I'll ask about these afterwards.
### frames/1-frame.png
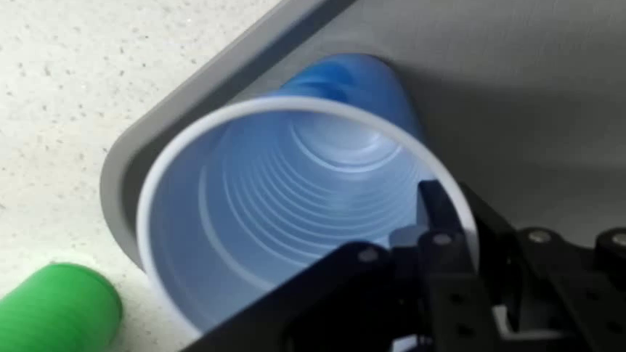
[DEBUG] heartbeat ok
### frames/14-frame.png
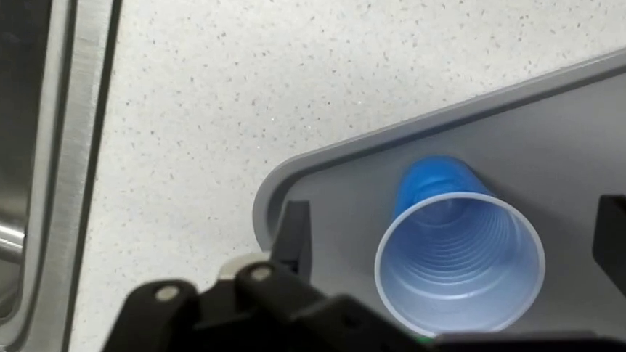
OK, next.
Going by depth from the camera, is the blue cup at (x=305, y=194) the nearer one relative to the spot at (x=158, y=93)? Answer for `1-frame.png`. yes
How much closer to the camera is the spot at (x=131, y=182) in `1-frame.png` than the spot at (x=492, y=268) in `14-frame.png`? 5.3cm
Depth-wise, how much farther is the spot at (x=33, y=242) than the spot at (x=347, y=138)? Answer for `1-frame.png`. approx. 7.6cm
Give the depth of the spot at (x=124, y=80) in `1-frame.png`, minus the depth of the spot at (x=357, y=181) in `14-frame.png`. -13.7cm
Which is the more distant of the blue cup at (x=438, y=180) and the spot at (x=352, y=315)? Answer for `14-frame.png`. the blue cup at (x=438, y=180)
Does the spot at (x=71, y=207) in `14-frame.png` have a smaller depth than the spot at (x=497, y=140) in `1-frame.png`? no
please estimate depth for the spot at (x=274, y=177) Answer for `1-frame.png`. approx. 22.1cm
